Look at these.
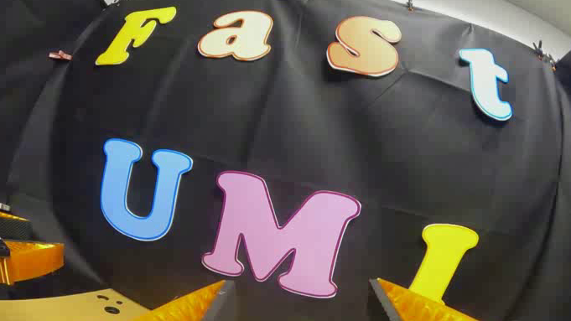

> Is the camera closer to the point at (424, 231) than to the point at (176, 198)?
Yes.
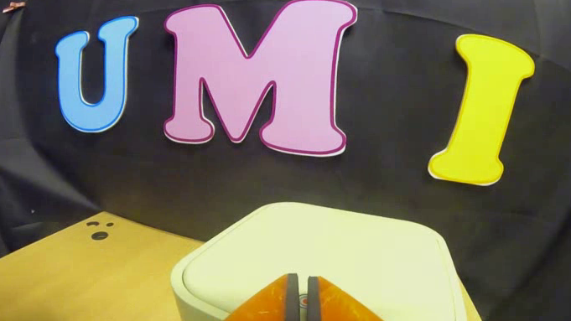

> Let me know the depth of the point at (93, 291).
About 41.2 centimeters.
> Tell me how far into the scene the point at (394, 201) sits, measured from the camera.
About 46.4 centimeters.
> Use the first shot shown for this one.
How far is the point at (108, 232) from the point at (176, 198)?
About 29.5 centimeters.
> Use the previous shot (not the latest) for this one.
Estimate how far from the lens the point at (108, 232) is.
About 67.1 centimeters.
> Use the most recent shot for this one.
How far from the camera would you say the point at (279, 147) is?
About 47.2 centimeters.
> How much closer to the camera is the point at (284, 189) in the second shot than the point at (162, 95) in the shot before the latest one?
15.6 centimeters.
